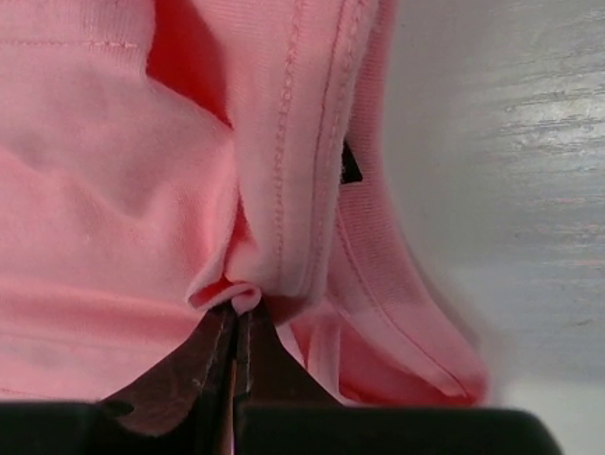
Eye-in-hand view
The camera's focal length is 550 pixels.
From the camera, how far is the stitched hem at pixel (305, 117)? around 4.4 inches
If I drew a straight line from the spot at pixel (52, 363) to the stitched hem at pixel (305, 117), how long would it be? around 5.0 inches
Need the camera-distance difference: the spot at pixel (52, 363) minus the spot at pixel (272, 416). around 5.7 inches
